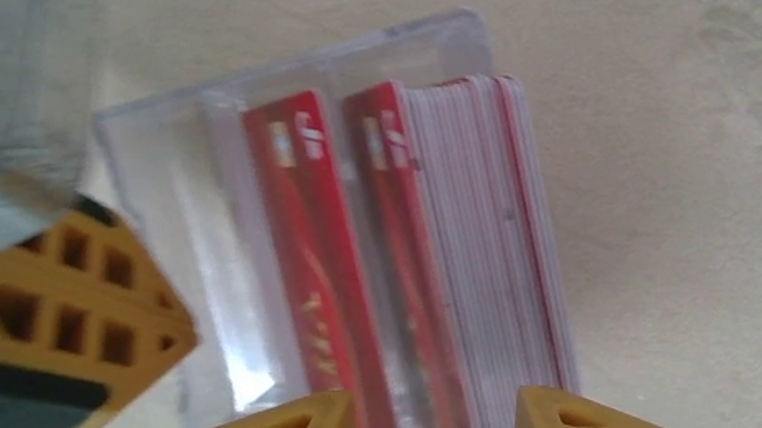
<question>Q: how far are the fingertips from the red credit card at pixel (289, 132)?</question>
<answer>It's 7.9 cm.</answer>
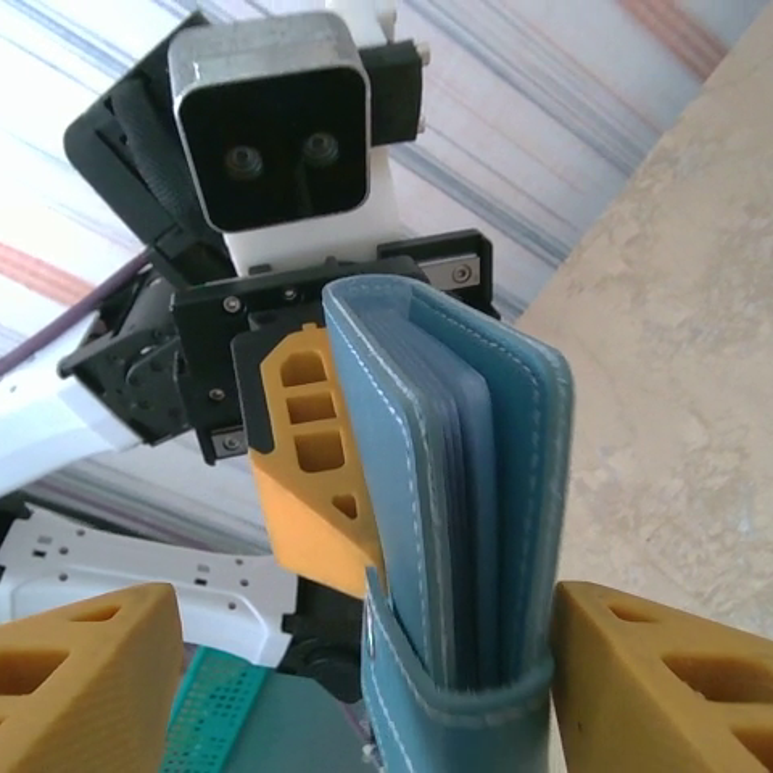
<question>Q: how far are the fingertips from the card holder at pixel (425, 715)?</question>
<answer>It's 1.6 cm.</answer>
